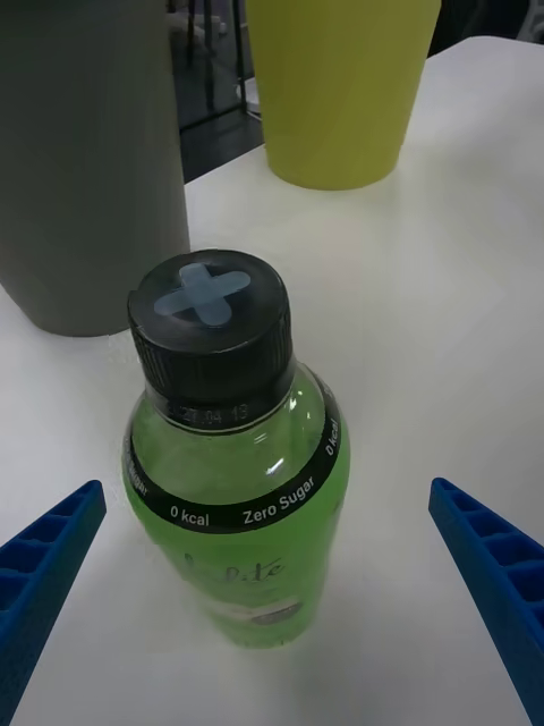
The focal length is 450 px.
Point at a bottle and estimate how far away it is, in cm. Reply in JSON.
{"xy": [237, 488], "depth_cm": 9.7}
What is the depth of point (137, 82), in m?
0.253
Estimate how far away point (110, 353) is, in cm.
35.3
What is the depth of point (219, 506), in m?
0.098
